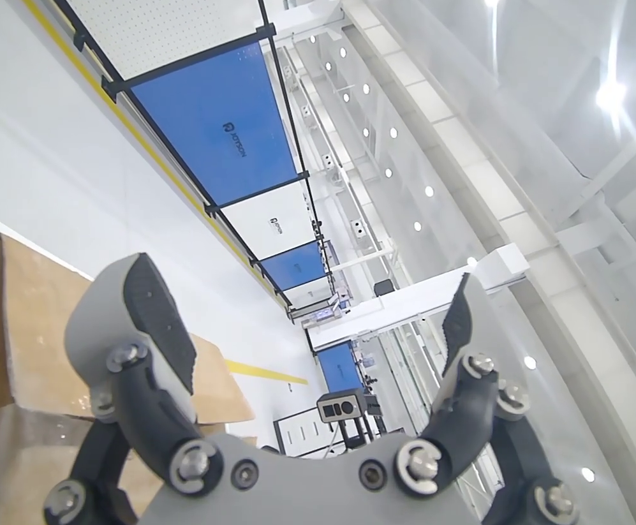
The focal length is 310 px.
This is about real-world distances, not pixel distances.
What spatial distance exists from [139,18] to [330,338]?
6.048 metres

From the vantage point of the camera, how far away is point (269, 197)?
340.6 centimetres

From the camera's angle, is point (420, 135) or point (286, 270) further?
point (420, 135)

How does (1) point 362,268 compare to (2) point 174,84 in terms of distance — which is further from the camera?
(1) point 362,268

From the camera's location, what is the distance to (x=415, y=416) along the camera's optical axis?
22.770ft

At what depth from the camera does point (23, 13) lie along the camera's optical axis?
128.7 cm

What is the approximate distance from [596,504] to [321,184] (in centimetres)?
759.8

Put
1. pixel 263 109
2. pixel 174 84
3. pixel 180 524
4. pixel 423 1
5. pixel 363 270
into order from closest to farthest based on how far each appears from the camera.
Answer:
pixel 180 524, pixel 174 84, pixel 263 109, pixel 423 1, pixel 363 270

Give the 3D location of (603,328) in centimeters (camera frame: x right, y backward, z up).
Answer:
(418.0, -432.9, -98.0)

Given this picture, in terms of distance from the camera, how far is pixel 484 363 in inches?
3.10

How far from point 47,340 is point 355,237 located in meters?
7.400

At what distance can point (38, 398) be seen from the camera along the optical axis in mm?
142

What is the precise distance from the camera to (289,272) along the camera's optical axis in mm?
5272

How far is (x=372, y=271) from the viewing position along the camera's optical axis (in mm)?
7792

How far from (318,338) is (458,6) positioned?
638.6cm

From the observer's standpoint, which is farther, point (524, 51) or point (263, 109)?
point (524, 51)

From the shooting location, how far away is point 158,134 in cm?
235.0

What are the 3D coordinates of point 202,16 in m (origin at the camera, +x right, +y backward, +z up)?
(-0.701, -1.755, 1.488)

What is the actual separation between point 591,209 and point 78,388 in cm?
561.7

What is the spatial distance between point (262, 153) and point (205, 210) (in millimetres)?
894

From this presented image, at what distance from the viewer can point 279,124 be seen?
2.621 m

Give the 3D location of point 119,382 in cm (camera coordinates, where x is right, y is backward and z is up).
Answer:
(-4.6, -6.8, -2.8)

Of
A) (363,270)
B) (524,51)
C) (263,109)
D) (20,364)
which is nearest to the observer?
(20,364)
